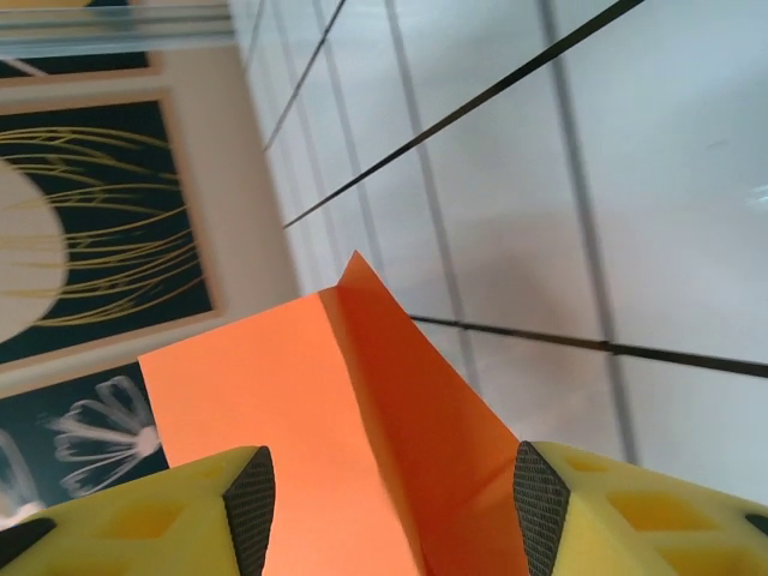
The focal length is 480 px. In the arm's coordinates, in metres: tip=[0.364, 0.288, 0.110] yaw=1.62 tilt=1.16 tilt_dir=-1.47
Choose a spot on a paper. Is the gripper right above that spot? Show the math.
Paper: at (348, 408)
Going straight down, the gripper lands at: (722, 344)
Error right in the picture ~ -0.055 m
Error up in the picture ~ -0.033 m
Picture right, in the arm's axes = (cos(yaw), sin(yaw)) = (cos(1.62), sin(1.62)) = (-0.049, 0.999)
Picture up, in the arm's axes = (-sin(yaw), cos(yaw)) = (-0.999, -0.049)
Move = error right * picture right + error up * picture up = -0.055 * (-0.049, 0.999) + (-0.033) * (-0.999, -0.049) = (0.036, -0.053) m
Goal = tip + move = (0.364, 0.288) + (0.036, -0.053) = (0.400, 0.235) m
Length of the move = sqrt(0.036**2 + (-0.053)**2) = 0.064 m
Lined up (within 0.02 m)? 0.064 >= 0.02, so no
